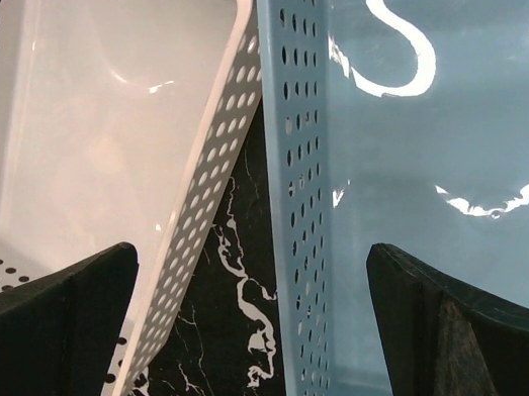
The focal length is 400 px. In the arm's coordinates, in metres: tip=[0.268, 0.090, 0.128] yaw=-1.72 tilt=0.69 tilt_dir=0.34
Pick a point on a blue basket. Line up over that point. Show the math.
Blue basket: pixel (421, 152)
Going straight down, the gripper lands at: (277, 225)
Error right in the picture ≈ 0.058 m
Error up in the picture ≈ 0.026 m
Picture right, in the arm's axes = (cos(yaw), sin(yaw)) = (cos(-1.72), sin(-1.72)) = (-0.149, -0.989)
Picture up, in the arm's axes = (-sin(yaw), cos(yaw)) = (0.989, -0.149)
Move = error right * picture right + error up * picture up = 0.058 * (-0.149, -0.989) + 0.026 * (0.989, -0.149) = (0.017, -0.061) m
New position = tip + move = (0.268, 0.090) + (0.017, -0.061) = (0.285, 0.029) m
Distance to move = sqrt(0.017^2 + (-0.061)^2) = 0.063 m
Already lined up (within 0.02 m)? 0.063 >= 0.02, so no
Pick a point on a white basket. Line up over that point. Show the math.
White basket: pixel (104, 90)
Going straight down, the gripper lands at: (277, 225)
Error right in the picture ≈ -0.158 m
Error up in the picture ≈ 0.057 m
Picture right, in the arm's axes = (cos(yaw), sin(yaw)) = (cos(-1.72), sin(-1.72)) = (-0.149, -0.989)
Picture up, in the arm's axes = (-sin(yaw), cos(yaw)) = (0.989, -0.149)
Move = error right * picture right + error up * picture up = -0.158 * (-0.149, -0.989) + 0.057 * (0.989, -0.149) = (0.080, 0.148) m
New position = tip + move = (0.268, 0.090) + (0.080, 0.148) = (0.348, 0.238) m
Distance to move = sqrt(0.080^2 + 0.148^2) = 0.168 m
Already lined up (within 0.02 m)? 0.168 >= 0.02, so no
